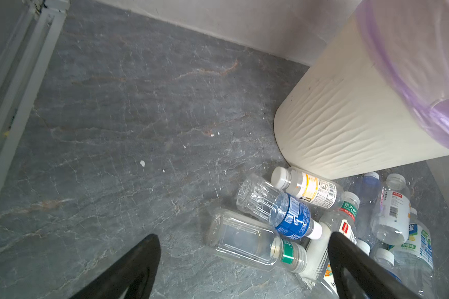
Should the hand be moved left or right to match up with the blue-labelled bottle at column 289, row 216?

right

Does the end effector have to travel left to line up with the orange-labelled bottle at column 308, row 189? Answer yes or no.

no

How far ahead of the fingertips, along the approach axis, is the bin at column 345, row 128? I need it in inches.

7.0 in

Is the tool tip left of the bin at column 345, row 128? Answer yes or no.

yes

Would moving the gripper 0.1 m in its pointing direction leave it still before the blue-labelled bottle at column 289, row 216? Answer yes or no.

yes

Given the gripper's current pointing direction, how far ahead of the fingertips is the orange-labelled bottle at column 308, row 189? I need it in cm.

19.4 cm

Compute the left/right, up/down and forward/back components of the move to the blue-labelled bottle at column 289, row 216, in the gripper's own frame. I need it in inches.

right by 3.0 in, down by 5.2 in and forward by 5.6 in

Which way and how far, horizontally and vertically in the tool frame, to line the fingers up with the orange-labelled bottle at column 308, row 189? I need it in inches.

right by 4.9 in and down by 5.0 in

